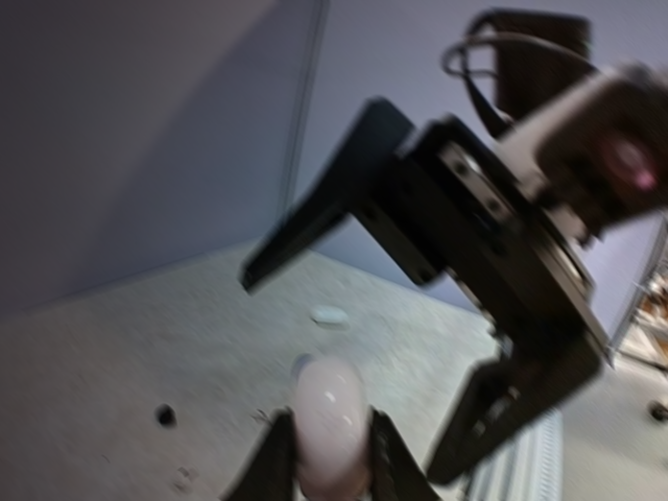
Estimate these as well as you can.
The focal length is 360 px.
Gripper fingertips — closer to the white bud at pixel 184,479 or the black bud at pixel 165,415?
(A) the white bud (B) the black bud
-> (A)
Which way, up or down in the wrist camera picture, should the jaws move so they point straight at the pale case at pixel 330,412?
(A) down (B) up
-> (B)
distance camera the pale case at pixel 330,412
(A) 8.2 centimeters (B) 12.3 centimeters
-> (A)
